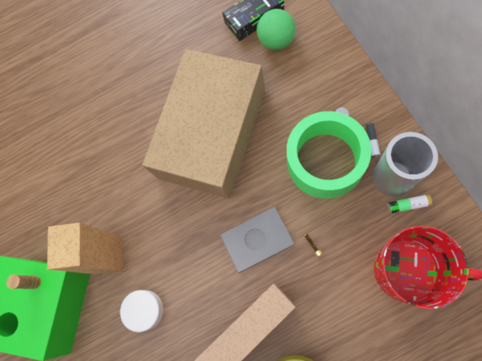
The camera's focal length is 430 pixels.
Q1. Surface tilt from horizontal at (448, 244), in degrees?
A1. 87 deg

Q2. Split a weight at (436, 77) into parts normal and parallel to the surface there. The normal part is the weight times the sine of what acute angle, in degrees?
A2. 0 deg

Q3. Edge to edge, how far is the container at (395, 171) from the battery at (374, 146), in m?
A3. 0.008 metres

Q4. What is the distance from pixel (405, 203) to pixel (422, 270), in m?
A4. 0.082 metres

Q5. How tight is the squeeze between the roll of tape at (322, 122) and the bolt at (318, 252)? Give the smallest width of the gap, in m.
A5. 0.049 metres

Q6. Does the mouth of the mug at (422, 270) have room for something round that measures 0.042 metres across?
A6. Yep

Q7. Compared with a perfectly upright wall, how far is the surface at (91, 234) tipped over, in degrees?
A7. 0 deg

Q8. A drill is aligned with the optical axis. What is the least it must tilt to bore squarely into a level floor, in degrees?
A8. 16 deg

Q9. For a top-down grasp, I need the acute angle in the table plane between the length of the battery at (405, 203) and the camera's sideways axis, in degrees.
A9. 10 deg

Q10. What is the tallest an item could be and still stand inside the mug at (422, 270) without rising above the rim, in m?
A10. 0.079 metres

